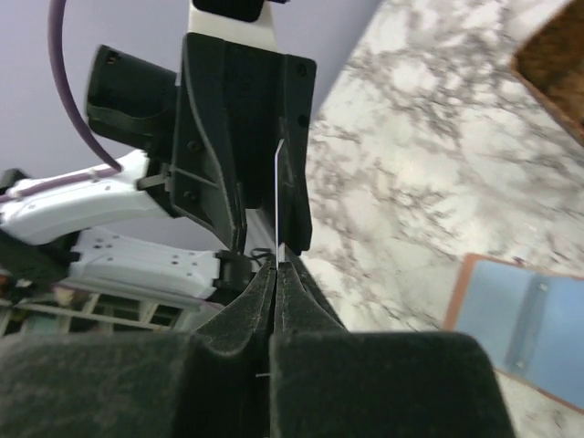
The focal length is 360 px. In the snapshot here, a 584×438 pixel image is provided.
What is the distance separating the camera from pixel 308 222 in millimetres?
180

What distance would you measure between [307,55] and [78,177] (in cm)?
54.5

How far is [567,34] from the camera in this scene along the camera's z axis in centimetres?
33.6

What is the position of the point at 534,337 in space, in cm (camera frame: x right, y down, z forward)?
(21.0, 10.1, 31.0)

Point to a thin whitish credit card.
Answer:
(276, 196)

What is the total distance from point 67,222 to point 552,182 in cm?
50.9

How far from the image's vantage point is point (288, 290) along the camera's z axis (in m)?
0.106

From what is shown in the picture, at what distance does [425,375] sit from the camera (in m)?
0.031

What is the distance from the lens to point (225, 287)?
0.549 m

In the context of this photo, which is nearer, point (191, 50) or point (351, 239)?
point (191, 50)

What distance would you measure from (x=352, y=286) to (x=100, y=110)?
15.34 inches

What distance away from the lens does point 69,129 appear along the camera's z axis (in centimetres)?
64.8

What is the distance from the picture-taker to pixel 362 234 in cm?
54.0

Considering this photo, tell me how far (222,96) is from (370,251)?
37.5 cm

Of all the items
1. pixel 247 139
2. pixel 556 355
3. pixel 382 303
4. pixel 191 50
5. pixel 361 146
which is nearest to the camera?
pixel 191 50

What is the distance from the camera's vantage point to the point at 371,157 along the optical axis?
22.72 inches

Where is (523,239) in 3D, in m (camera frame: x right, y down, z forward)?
(0.229, 0.018, 0.355)
